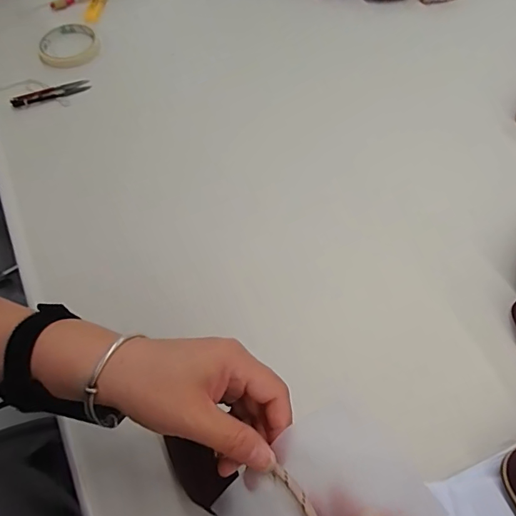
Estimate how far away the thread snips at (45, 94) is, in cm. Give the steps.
Endpoints: (10, 104), (90, 84)
True size ~ 11.6 cm
Size in the image = sqrt((90 - 10)**2 + (104 - 84)**2) = 82 px
Focal length ~ 420 px
Distance = focal length * true size / size in the image = 420 * 11.6 / 82 = 59.4 cm
